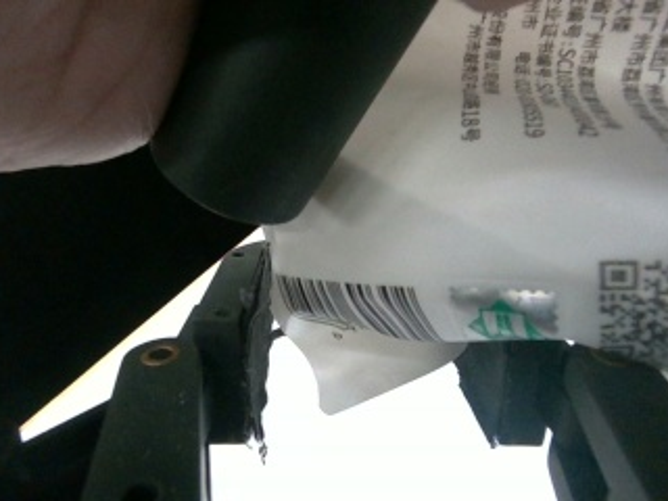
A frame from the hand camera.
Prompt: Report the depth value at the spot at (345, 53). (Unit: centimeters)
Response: 6.8cm

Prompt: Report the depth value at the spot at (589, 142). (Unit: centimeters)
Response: 6.7cm

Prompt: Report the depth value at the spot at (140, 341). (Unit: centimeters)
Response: 41.8cm

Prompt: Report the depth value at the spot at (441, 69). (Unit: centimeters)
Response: 7.8cm

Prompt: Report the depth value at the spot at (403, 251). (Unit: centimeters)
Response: 7.6cm

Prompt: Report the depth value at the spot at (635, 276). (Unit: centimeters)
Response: 6.4cm

